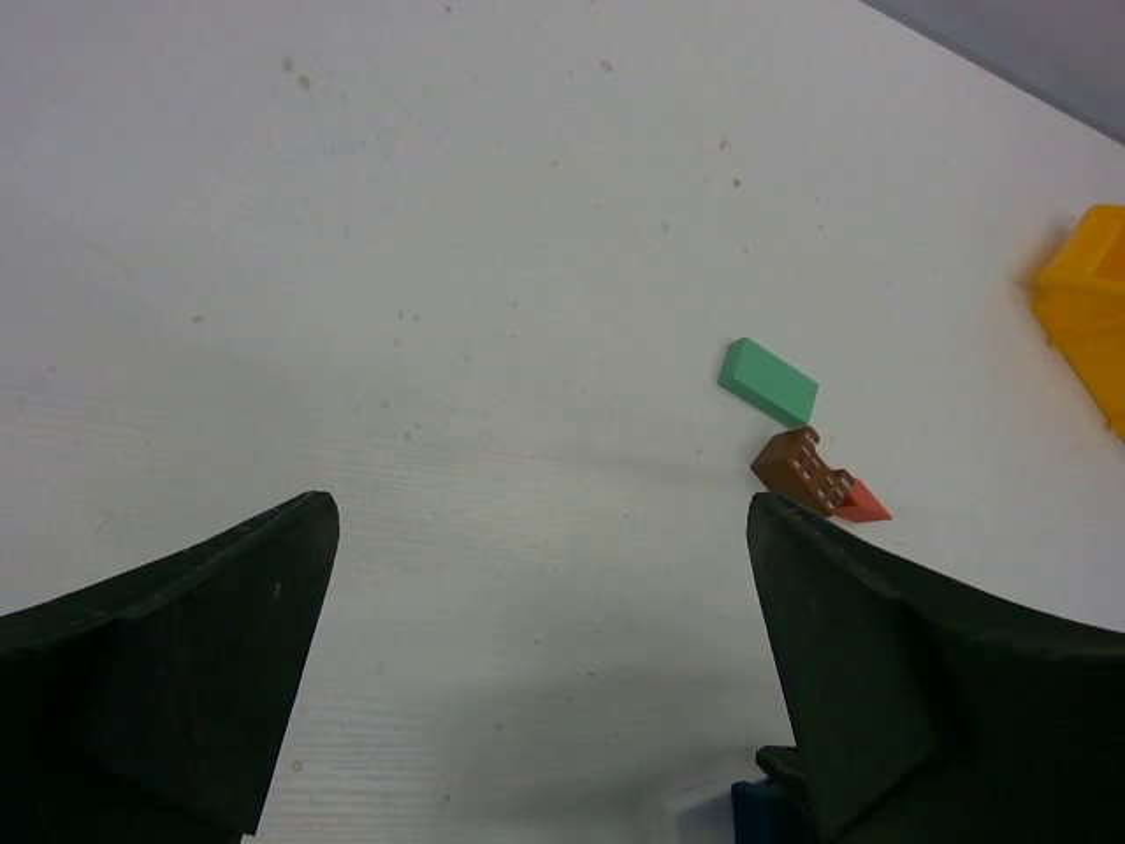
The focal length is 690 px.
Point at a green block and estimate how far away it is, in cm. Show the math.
Location: (756, 373)
Edge pixels: (756, 405), (782, 361)
Size in pixels = sqrt((782 - 756)^2 + (405 - 361)^2) = 51 px
Actual size ≈ 3.2 cm
Distance from the camera = focal length * actual size / size in pixels = 690 * 3.2 / 51 = 43.3 cm
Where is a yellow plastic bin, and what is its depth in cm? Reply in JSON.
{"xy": [1080, 289], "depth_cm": 51.2}
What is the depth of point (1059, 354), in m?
0.563
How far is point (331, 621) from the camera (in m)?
0.289
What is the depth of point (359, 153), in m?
0.338
